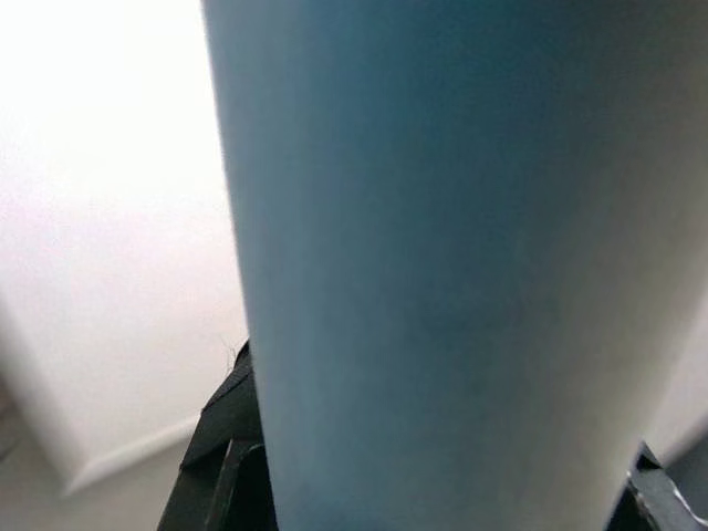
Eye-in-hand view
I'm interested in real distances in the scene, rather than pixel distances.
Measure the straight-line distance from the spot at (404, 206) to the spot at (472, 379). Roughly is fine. About 2 cm
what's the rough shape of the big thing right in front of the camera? a smooth, rounded column, like a cylinder
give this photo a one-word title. closeup
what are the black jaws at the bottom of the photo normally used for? gripping and holding things
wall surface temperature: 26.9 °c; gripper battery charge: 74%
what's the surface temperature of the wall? 26.9 °c
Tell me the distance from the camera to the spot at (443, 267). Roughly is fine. About 5 cm
